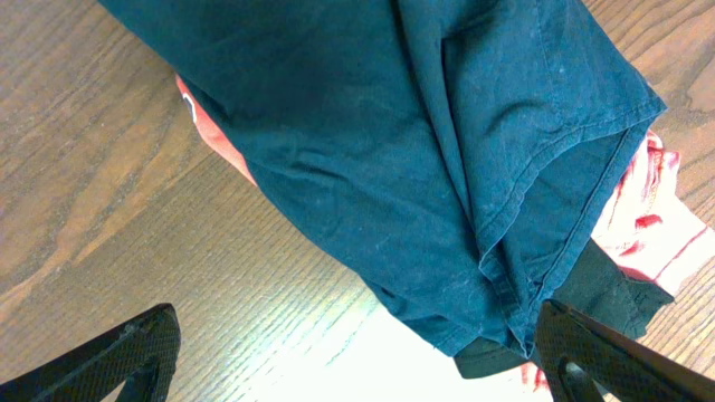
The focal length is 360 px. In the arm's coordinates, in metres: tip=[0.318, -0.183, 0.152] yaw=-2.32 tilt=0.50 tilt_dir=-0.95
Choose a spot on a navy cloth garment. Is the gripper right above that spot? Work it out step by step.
Navy cloth garment: at (436, 122)
Spot straight below the gripper: (329, 262)
Error right in the picture ≈ 0.060 m
Error up in the picture ≈ 0.088 m
Picture right, in the arm's axes = (cos(yaw), sin(yaw)) = (cos(-2.32), sin(-2.32)) = (-0.681, -0.732)
Picture up, in the arm's axes = (-sin(yaw), cos(yaw)) = (0.732, -0.681)
Move = error right × picture right + error up × picture up = 0.060 × (-0.681, -0.732) + 0.088 × (0.732, -0.681) = (0.024, -0.104) m
Target = tip + move = (0.318, -0.183) + (0.024, -0.104) = (0.342, -0.287) m
Distance to move = √(0.024² + (-0.104)²) = 0.107 m
Lined up (within 0.02 m)? 0.107 ≥ 0.02, so no
